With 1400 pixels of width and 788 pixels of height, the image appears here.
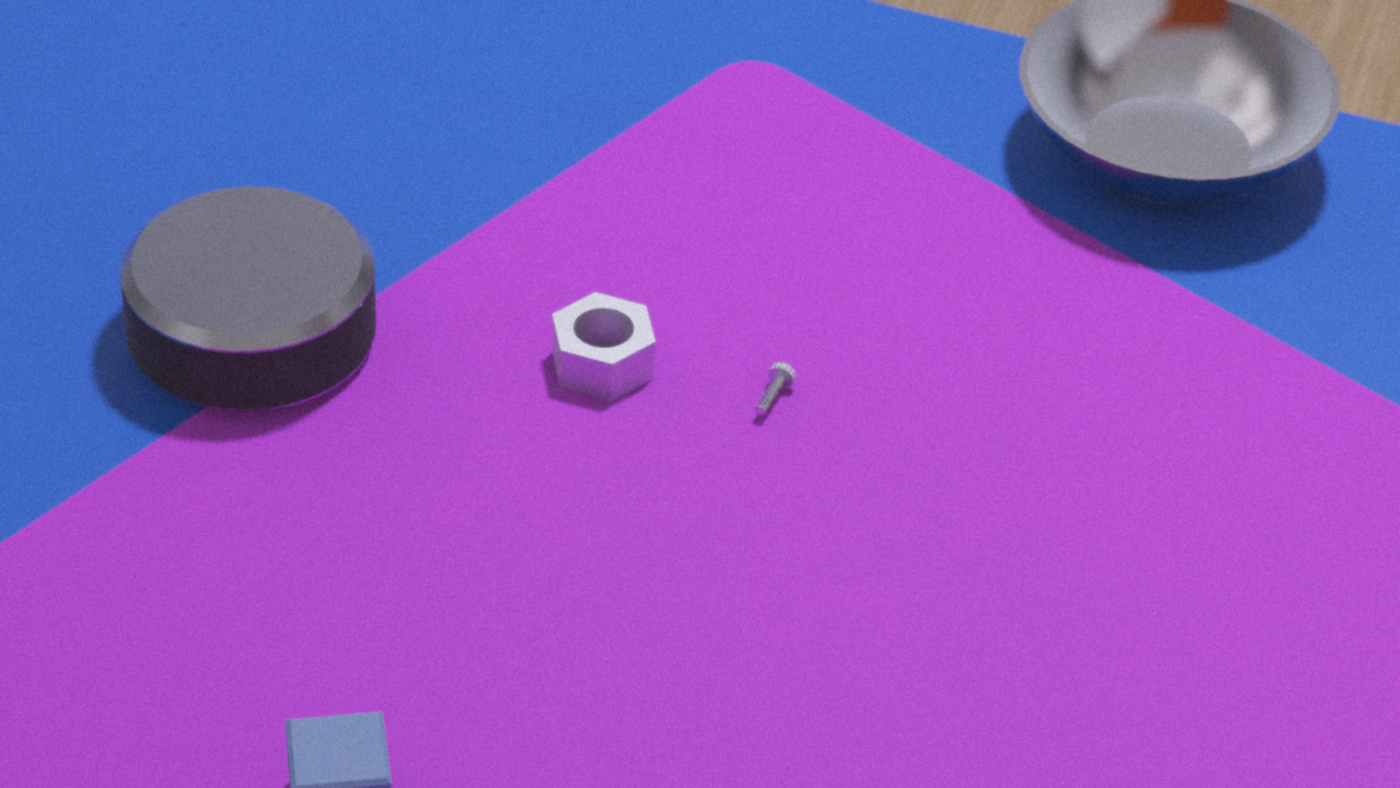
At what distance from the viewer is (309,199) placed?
118.8 centimetres

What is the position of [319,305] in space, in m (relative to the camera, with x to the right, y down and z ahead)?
(-0.126, -0.029, 1.147)

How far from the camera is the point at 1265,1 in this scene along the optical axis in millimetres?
2638

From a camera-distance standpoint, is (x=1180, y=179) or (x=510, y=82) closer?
(x=1180, y=179)

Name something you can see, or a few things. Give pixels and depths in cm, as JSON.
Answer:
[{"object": "bowl", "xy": [1178, 95], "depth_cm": 130.3}, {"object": "nut", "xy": [607, 330], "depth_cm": 118.7}]

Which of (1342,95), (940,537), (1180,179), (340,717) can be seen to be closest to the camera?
(340,717)

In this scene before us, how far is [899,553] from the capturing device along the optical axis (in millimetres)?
1121

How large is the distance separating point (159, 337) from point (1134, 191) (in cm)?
35.0

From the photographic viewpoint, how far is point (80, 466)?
1.137m

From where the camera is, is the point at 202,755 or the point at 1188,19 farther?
the point at 1188,19

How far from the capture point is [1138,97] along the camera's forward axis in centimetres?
130.3

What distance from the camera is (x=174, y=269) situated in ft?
3.800

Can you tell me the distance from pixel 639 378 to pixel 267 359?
0.127m

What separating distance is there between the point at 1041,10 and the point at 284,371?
1.551 meters

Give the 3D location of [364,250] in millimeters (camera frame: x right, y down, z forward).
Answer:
(-113, -48, 1171)

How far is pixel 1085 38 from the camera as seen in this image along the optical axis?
1.297 metres

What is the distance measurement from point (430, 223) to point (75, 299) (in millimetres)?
129

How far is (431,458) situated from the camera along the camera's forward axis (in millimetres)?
1146
